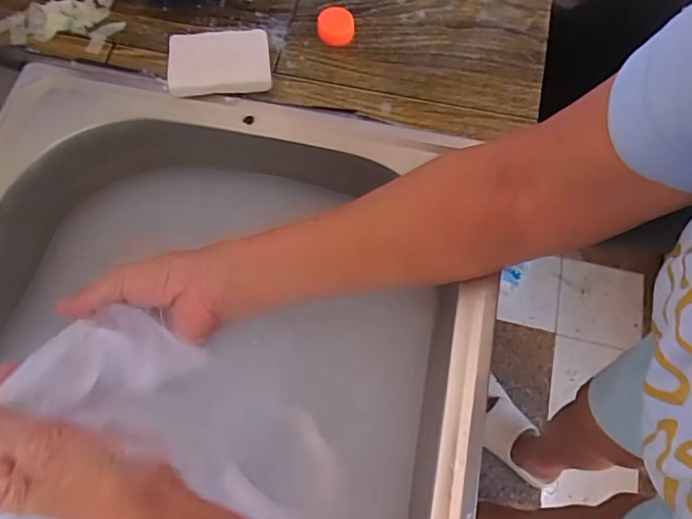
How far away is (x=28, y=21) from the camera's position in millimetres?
434

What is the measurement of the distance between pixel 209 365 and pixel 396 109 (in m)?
0.249

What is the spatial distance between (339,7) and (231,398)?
1.089 feet

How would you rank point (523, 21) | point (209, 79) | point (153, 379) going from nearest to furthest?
point (153, 379) < point (209, 79) < point (523, 21)

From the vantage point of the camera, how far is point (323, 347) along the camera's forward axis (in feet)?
1.333

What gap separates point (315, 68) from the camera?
42.1 cm

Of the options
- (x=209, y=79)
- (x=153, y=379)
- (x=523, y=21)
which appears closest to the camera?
(x=153, y=379)

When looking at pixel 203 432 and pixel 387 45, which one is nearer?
pixel 203 432

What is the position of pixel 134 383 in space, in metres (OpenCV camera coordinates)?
(-0.147, 0.086, 0.350)

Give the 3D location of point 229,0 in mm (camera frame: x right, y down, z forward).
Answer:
(-102, -227, 443)

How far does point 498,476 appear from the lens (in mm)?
1071

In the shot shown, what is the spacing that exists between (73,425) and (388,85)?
1.088 feet

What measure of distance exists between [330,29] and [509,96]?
15.9 cm

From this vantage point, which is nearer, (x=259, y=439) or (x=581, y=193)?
(x=581, y=193)

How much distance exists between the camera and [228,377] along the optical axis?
38.2 cm

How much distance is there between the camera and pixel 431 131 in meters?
0.400

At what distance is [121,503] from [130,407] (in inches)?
3.26

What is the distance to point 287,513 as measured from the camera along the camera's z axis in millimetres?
357

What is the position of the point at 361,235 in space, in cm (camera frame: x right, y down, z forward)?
(1.0, -1.6, 33.6)

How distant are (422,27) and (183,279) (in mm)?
293

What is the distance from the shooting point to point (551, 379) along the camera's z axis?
113.6 cm

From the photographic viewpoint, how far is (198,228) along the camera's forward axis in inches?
18.93

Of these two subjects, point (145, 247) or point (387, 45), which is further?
point (145, 247)
